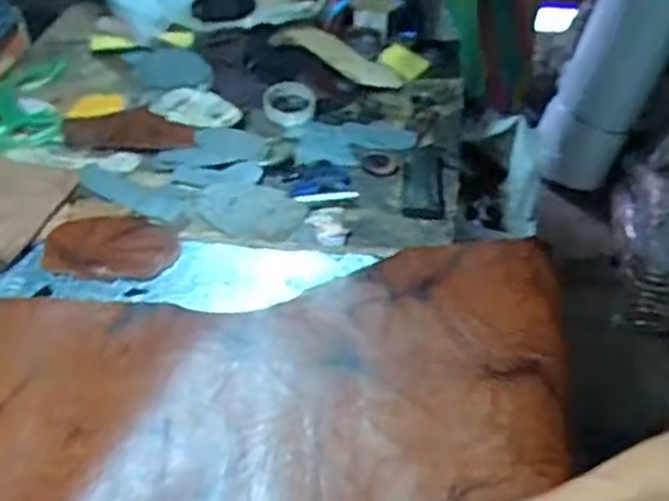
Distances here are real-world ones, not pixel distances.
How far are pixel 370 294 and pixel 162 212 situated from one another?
34.1 centimetres

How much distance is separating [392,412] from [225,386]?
0.165 meters

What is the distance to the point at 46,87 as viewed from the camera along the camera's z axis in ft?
3.945

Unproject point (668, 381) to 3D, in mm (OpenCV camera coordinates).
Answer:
(852, 335, 1711)

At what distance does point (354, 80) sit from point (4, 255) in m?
0.672

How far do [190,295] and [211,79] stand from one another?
1.958 feet

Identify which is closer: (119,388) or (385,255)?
(119,388)

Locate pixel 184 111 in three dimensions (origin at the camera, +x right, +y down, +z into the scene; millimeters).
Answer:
(-242, -224, 1079)

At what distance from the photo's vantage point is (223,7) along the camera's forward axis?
1.278 meters

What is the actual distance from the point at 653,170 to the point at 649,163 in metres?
0.051

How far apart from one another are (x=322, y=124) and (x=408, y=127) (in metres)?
0.141

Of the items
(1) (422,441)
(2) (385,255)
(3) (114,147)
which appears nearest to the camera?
(1) (422,441)

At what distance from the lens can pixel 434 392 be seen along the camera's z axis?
0.630 metres

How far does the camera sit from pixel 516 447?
57.8cm

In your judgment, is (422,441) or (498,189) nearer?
(422,441)

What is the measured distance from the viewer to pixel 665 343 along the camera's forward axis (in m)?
1.740

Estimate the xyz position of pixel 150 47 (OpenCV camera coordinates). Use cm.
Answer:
(-34.7, -38.2, 126.4)

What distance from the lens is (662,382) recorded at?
1.703m

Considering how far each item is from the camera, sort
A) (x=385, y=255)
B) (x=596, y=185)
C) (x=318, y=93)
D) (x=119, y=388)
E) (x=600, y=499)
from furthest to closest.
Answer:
(x=596, y=185) → (x=318, y=93) → (x=385, y=255) → (x=119, y=388) → (x=600, y=499)

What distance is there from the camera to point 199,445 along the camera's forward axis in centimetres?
60.3

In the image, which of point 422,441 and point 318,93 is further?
point 318,93

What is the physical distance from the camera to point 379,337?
26.82 inches

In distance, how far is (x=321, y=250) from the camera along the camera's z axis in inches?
32.20
